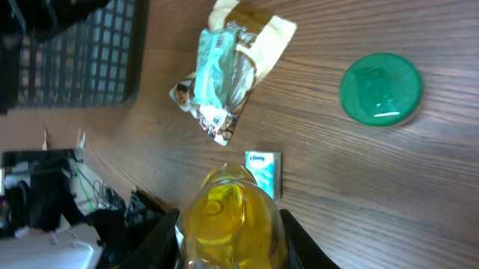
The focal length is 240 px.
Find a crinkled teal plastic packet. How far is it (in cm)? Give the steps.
Location: (215, 62)
Opposite edges: (211, 105), (218, 30)
Apparent size = √((218 - 211)² + (105 - 30)²) = 75 px
Physical size ≈ 11.9 cm
Distance = focal length · physical size / apparent size = 240 · 11.9 / 75 = 38.1 cm
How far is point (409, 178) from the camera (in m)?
0.27
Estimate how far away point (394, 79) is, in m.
0.20
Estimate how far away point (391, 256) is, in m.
0.28
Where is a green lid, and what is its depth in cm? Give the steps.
Location: (382, 83)
Opposite edges: (380, 53), (380, 125)
Apparent size = 125 - 53 = 72 px
Physical size ≈ 6.3 cm
Distance = focal length · physical size / apparent size = 240 · 6.3 / 72 = 21.0 cm
